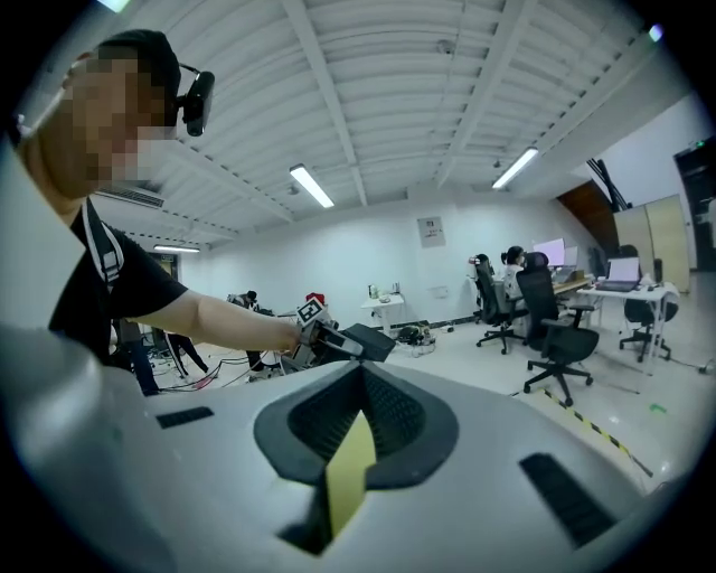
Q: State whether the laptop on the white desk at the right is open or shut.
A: The laptop is open.
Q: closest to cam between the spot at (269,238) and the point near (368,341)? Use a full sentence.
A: Measured from the camera, the closer of the spot at (269,238) and the point near (368,341) is the point near (368,341).
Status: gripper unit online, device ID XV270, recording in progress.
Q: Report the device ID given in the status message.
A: The device ID is XV270.
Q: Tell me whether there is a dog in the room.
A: No, there's no dog in view.
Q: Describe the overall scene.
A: This is a fisheye view of a bright, white-walled workspace with a beamed ceiling and strip lights. A person in a black T-shirt and dark cap reaches in from the left, holding a device with a square black-and-white marker on it. Desks with screens and black office chairs are on the right, with someone seated there, and cables and equipment are on the floor in the background.
